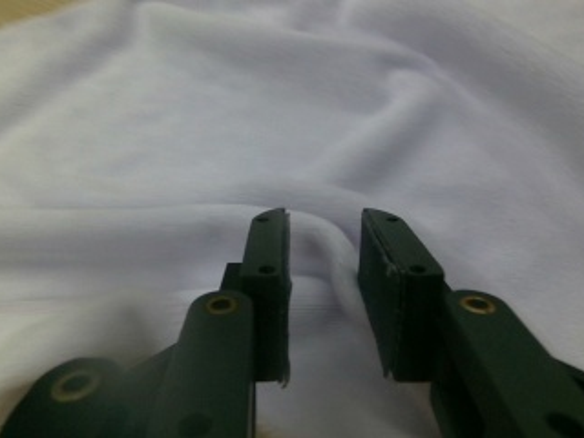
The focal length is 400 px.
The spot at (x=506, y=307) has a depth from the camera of 0.072 metres.
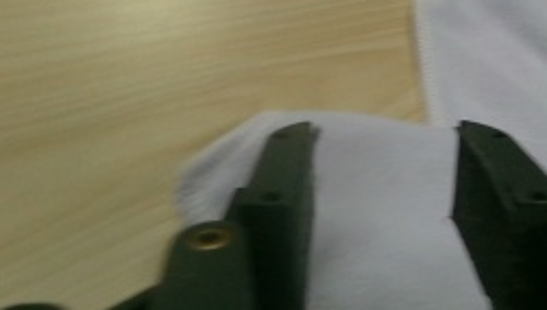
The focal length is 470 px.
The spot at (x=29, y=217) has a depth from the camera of 0.147 metres.
